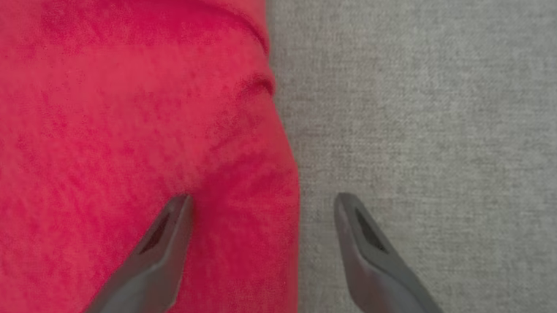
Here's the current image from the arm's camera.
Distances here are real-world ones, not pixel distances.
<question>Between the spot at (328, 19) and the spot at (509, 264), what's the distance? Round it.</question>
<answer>The distance is about 10 centimetres.</answer>
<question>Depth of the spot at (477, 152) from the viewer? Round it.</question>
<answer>It's roughly 11 centimetres from the lens.</answer>
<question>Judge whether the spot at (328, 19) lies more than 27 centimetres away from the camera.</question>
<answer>No</answer>
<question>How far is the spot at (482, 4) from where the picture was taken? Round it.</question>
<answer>The depth is 12 centimetres.</answer>
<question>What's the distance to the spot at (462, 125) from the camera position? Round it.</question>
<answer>Depth: 11 centimetres.</answer>
